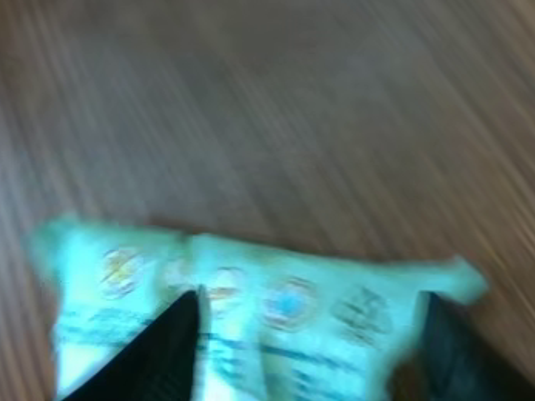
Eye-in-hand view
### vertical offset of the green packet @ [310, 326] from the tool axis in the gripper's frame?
The up/down offset of the green packet @ [310, 326] from the tool axis, in the tool frame, is 0.027 m down.

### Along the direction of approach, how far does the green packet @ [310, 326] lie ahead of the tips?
In the gripper's forward direction, the gap from the tips to the green packet @ [310, 326] measures 0.023 m.

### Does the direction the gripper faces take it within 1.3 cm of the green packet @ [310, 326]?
No

